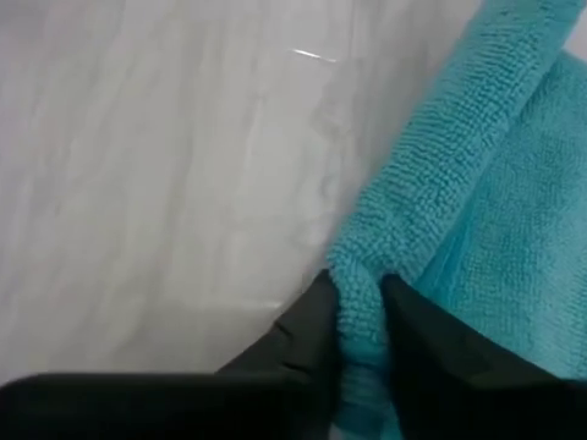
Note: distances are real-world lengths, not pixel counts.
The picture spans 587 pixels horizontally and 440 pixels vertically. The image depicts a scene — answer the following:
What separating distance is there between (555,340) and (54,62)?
0.17 m

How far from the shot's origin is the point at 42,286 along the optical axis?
0.305 ft

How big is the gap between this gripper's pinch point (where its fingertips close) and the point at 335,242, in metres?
0.01

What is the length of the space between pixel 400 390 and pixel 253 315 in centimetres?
3.9

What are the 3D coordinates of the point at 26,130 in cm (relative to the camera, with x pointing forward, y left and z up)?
(10.2, 6.6, 2.2)

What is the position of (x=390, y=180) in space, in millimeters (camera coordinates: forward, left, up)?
(116, -29, 12)

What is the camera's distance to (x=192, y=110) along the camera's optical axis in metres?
0.11

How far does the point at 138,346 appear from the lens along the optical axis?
94mm

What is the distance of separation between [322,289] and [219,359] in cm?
3.0

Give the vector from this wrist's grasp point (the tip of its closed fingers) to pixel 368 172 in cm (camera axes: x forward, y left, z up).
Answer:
(1.2, -0.5, 3.3)

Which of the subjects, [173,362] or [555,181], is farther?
[555,181]

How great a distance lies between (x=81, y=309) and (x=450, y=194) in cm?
9.9

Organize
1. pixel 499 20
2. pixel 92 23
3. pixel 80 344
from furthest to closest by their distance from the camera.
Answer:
pixel 499 20 > pixel 92 23 > pixel 80 344

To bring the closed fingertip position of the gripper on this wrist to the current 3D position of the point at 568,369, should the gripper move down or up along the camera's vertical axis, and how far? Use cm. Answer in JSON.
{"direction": "down", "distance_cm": 2.8}

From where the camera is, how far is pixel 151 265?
0.325 ft

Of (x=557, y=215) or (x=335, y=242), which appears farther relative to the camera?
(x=557, y=215)

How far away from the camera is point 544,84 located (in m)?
0.15

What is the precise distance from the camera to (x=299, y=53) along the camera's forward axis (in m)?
0.12

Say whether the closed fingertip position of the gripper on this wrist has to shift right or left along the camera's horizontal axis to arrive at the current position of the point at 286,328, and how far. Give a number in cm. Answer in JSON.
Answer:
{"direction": "left", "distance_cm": 1.9}

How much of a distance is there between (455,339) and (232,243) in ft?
0.19

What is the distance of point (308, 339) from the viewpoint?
69mm

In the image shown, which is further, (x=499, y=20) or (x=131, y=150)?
(x=499, y=20)

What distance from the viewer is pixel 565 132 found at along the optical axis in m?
0.14

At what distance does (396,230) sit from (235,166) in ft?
0.15

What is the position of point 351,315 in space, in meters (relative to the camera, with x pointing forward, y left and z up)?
(0.088, -0.013, -0.021)

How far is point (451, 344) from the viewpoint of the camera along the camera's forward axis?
0.07m

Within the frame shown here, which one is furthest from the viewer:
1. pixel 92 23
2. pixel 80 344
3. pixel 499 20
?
pixel 499 20
